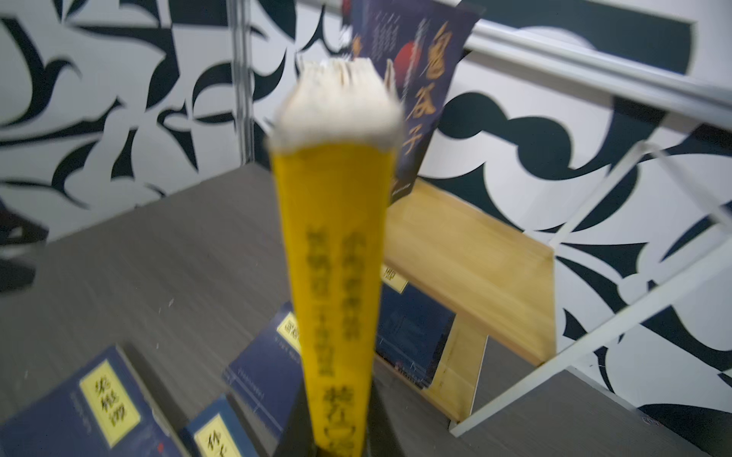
the surface at x=401, y=311-the surface at x=203, y=146 closer to camera:
the surface at x=401, y=311
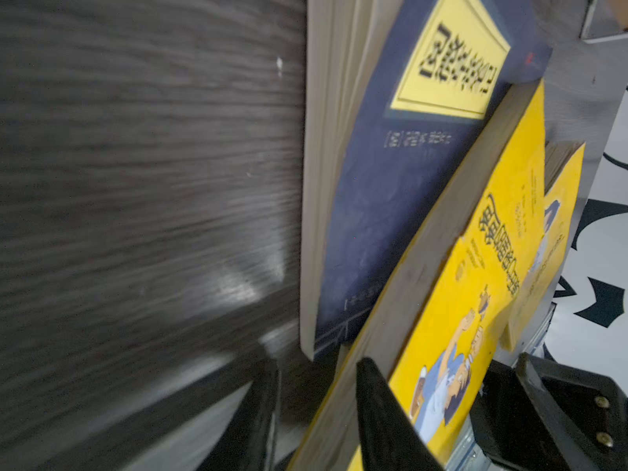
the surface at x=223, y=115-the surface at x=300, y=374 closer to camera:
the surface at x=223, y=115
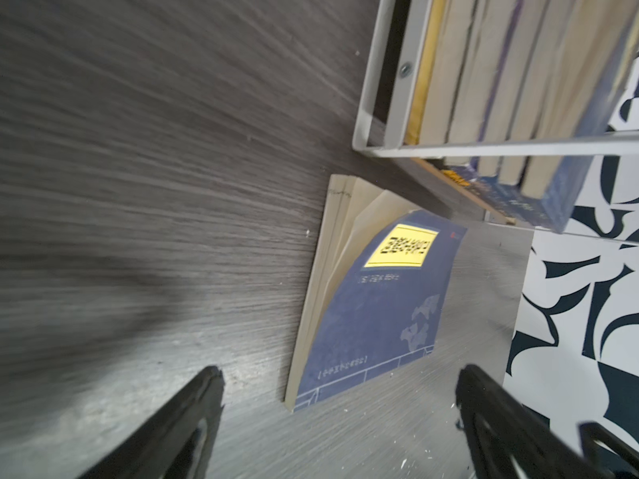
the surface at x=111, y=18-the surface at x=565, y=202 closer to camera:
the surface at x=111, y=18
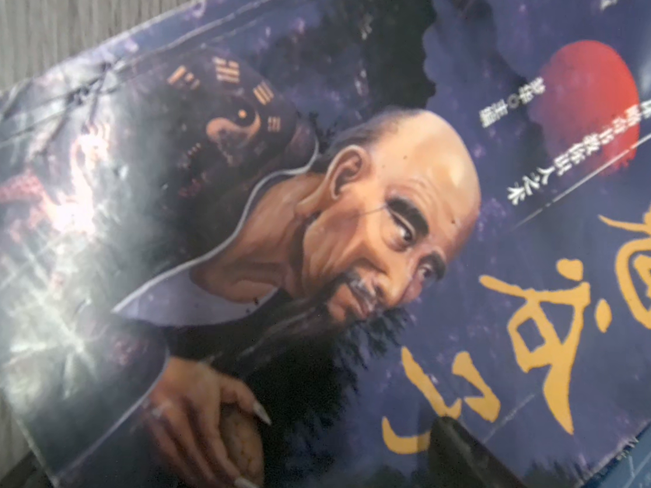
the surface at x=552, y=12-the surface at x=31, y=215 closer to camera:
the surface at x=31, y=215
